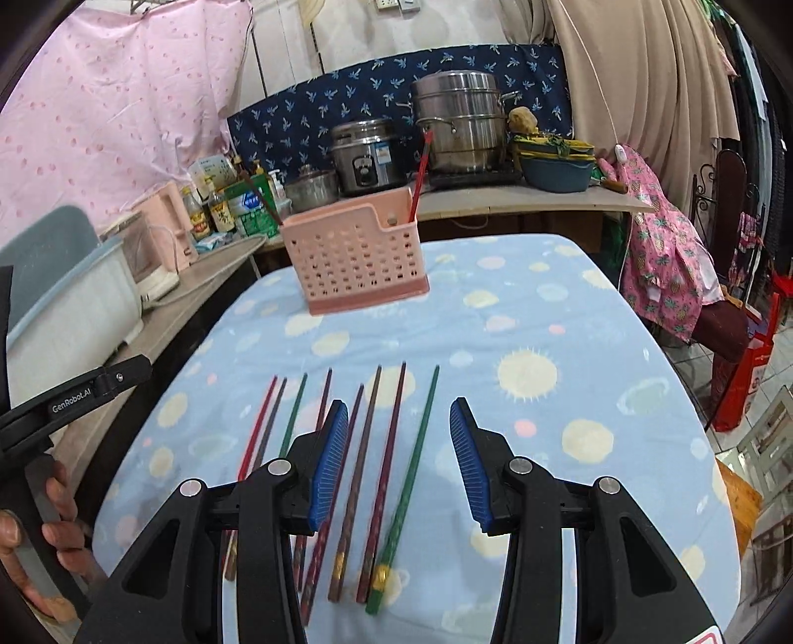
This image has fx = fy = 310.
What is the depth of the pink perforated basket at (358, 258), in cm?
43.5
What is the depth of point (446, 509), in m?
0.20
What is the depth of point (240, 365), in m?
0.39
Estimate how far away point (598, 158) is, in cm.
85.2
